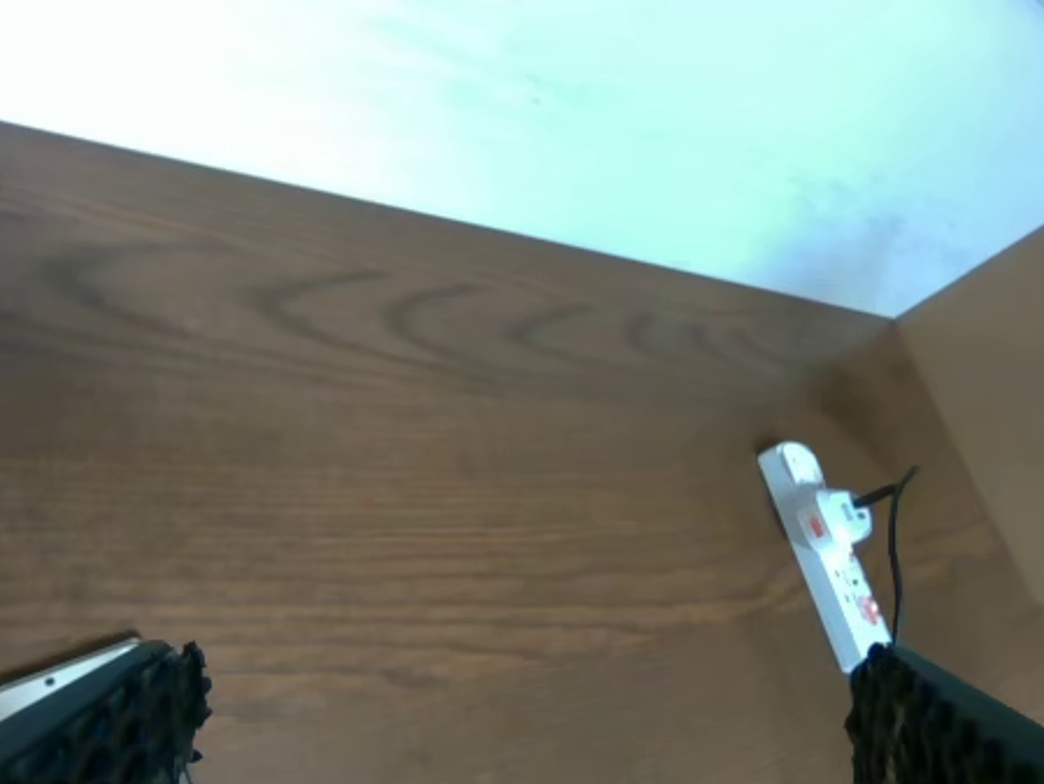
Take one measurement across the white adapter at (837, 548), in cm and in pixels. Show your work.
Actual size ≈ 5.7 cm
Edges: (800, 563), (863, 538)
Apparent size = sqrt((863 - 800)^2 + (563 - 538)^2) = 68 px
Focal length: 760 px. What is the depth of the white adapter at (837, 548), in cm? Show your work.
Distance = focal length * actual size / apparent size = 760 * 5.7 / 68 = 63.7 cm
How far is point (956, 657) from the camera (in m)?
0.759
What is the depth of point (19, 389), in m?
0.373
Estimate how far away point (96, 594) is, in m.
0.351
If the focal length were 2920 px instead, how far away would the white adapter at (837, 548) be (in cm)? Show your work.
Distance = focal length * actual size / apparent size = 2920 * 5.7 / 68 = 244.8 cm
